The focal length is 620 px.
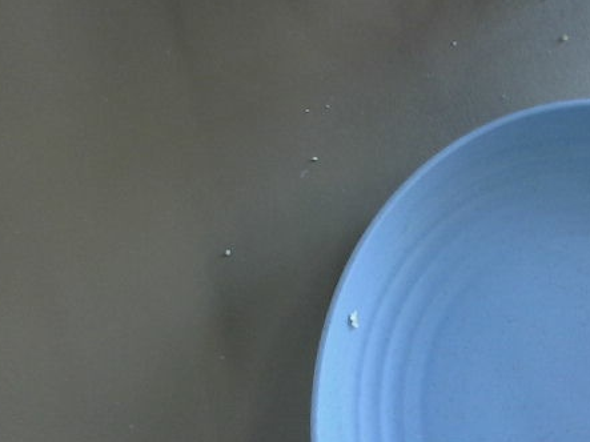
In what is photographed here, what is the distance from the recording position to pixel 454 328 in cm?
23.1

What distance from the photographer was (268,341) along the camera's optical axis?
222 millimetres

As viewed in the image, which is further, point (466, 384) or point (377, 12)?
point (377, 12)

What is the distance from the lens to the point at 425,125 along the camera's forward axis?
0.815ft

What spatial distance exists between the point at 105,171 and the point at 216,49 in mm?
63

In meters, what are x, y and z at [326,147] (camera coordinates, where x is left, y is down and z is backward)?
(-0.012, -0.028, -0.239)

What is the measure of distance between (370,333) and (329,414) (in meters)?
0.032

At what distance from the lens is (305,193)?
0.235m

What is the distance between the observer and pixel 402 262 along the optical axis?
0.729 feet

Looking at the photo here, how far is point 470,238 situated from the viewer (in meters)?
0.235

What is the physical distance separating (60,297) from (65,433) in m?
0.046

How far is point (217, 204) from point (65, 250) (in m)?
0.056

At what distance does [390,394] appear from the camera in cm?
22.0

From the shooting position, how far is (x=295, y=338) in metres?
0.224

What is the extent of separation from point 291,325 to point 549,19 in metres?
0.169

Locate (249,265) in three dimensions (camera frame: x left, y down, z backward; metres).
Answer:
(0.017, 0.016, -0.226)

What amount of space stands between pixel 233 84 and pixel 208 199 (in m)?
0.046

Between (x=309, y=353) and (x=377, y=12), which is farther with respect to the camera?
(x=377, y=12)

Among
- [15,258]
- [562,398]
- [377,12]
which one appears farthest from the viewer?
[377,12]

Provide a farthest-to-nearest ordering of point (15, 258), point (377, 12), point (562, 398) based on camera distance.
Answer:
point (377, 12), point (562, 398), point (15, 258)

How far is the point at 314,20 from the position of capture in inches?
9.76

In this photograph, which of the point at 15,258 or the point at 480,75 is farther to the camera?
the point at 480,75

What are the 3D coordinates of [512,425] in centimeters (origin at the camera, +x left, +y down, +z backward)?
(-7.8, 7.4, -22.8)
